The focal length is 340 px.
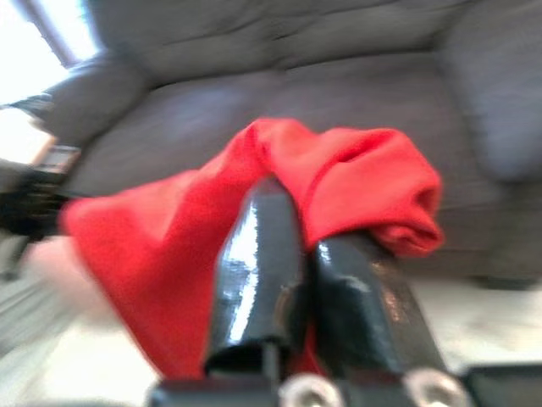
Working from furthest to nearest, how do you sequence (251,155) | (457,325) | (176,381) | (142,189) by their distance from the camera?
1. (457,325)
2. (142,189)
3. (251,155)
4. (176,381)

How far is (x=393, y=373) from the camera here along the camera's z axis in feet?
0.198

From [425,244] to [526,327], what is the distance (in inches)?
39.35

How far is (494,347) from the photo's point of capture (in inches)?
31.66

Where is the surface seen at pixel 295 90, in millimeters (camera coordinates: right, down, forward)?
(64, -285, 897)

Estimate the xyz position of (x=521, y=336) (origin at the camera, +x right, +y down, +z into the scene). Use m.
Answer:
(0.595, 0.325, 0.809)

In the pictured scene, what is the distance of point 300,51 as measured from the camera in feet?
3.248

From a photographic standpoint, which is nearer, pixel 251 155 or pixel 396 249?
pixel 396 249

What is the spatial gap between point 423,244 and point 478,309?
0.981 metres

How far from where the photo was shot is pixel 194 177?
10.9 centimetres

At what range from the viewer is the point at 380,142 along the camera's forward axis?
0.250 ft

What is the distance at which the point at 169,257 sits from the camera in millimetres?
106

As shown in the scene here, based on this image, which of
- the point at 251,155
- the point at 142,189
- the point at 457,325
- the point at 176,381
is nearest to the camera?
the point at 176,381

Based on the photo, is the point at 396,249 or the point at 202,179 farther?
the point at 202,179

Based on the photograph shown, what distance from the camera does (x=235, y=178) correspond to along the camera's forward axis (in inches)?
3.89

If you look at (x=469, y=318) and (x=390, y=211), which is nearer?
(x=390, y=211)

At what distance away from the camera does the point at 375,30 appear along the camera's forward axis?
0.899 m

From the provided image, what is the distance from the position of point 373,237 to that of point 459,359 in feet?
3.048

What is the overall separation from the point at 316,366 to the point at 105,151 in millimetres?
966

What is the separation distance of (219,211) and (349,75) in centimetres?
87.6

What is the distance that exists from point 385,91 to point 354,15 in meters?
0.255

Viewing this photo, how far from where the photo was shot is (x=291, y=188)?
0.243 feet

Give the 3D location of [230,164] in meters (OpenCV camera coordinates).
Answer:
(-0.012, -0.010, 0.100)
